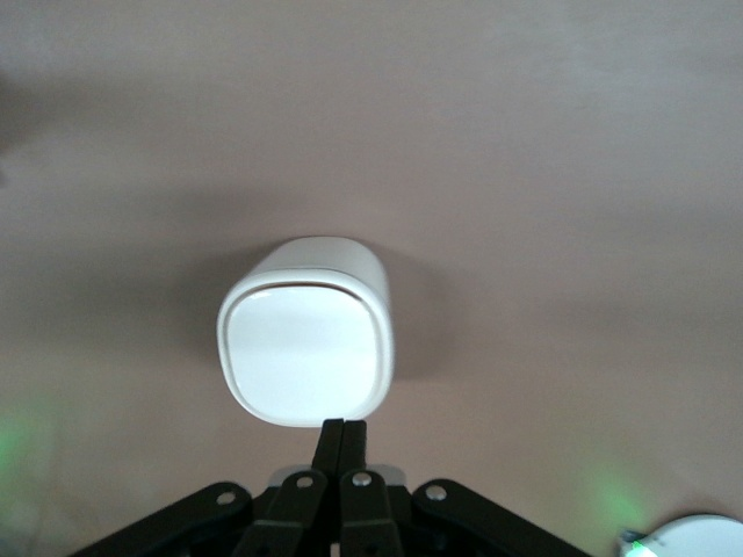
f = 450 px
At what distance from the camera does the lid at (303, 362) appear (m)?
0.336 m
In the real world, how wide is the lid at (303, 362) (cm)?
12.3 cm
